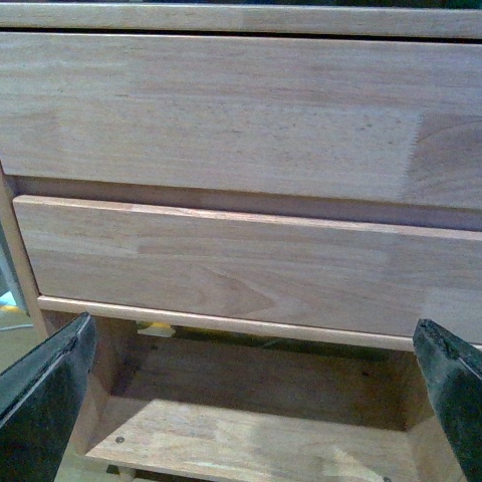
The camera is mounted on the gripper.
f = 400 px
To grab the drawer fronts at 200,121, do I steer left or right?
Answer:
Left.
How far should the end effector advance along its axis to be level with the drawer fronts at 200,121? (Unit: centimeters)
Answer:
About 27.1 cm.
